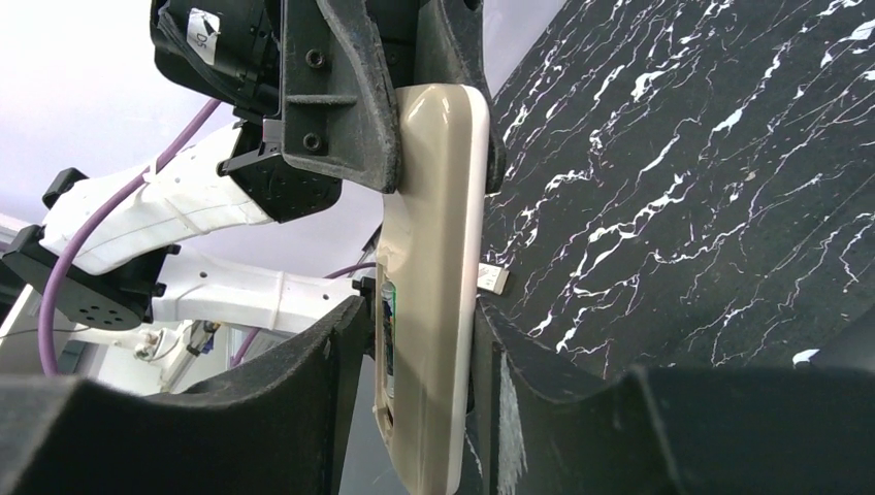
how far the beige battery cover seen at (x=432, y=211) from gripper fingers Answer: 4.4 cm
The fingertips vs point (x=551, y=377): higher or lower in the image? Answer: higher
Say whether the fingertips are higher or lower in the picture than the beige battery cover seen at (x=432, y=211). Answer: lower
